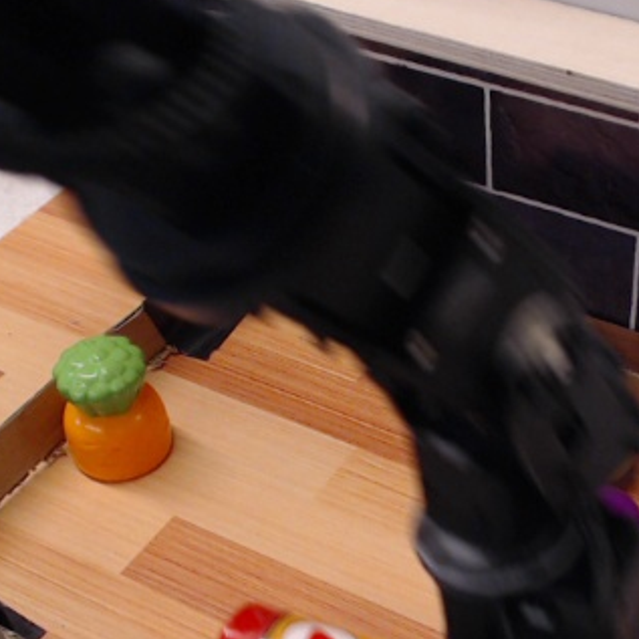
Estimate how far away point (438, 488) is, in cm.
27.4
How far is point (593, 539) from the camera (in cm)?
28.4
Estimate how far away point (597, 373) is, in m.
0.247
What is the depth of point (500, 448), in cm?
25.7
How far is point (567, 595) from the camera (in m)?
0.274
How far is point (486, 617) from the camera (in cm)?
29.3
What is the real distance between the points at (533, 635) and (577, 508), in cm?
3.9
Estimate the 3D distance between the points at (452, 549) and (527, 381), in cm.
6.7
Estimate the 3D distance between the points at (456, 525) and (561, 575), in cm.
2.6
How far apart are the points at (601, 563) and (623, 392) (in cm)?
3.9
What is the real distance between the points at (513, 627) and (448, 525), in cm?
3.1
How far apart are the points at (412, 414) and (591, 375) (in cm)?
4.3
